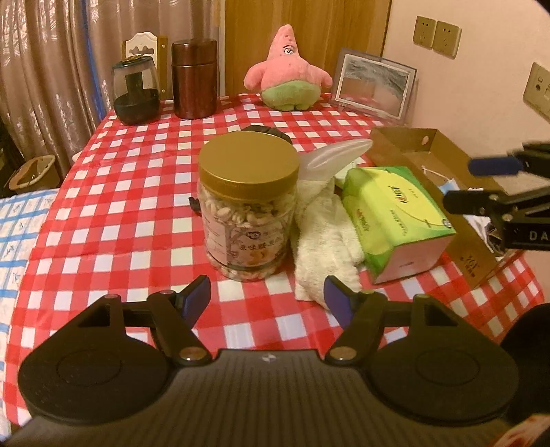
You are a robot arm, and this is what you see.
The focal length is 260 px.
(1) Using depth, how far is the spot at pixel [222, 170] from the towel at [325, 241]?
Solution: 5.3 inches.
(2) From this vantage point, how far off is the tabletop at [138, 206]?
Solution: 14.2 inches.
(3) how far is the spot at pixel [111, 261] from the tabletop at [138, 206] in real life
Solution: 4.1 inches.
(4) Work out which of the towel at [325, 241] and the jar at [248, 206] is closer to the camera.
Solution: The jar.
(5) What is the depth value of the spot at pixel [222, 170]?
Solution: 8.2 inches.
